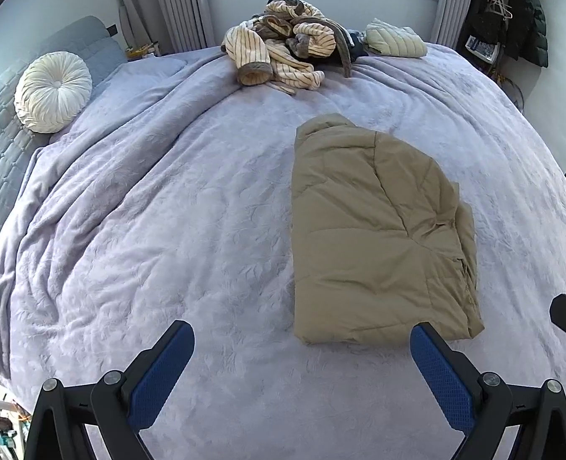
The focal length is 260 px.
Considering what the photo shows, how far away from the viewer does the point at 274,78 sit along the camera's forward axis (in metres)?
0.737

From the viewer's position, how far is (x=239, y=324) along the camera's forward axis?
1.193ft

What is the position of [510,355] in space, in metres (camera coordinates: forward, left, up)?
(0.269, -0.381, -0.204)

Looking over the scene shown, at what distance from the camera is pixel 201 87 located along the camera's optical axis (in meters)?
0.654

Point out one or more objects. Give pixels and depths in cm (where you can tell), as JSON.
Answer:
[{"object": "round white cushion", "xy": [53, 92]}, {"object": "striped robe", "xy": [285, 44], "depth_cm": 75.3}, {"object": "pale green quilted garment", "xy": [396, 39], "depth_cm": 79.5}, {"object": "tan padded jacket", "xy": [378, 234], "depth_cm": 30.2}]

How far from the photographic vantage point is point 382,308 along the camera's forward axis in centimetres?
26.8

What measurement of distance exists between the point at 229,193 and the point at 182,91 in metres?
0.427

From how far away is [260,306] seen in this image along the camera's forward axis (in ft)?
1.240

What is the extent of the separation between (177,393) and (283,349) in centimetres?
18.0

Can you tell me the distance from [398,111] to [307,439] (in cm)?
76.3

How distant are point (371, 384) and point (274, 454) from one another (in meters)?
0.168

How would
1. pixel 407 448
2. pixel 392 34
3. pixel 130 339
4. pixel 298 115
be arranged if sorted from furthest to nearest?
pixel 392 34 > pixel 298 115 > pixel 130 339 > pixel 407 448

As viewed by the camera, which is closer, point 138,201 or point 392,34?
point 138,201

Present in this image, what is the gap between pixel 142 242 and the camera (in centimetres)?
46.8

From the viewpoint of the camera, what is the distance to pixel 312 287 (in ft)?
0.985

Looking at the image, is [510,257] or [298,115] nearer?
[510,257]

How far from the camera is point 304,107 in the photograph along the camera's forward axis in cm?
65.0

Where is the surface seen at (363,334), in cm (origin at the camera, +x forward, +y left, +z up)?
(26.0, -8.8, -11.6)
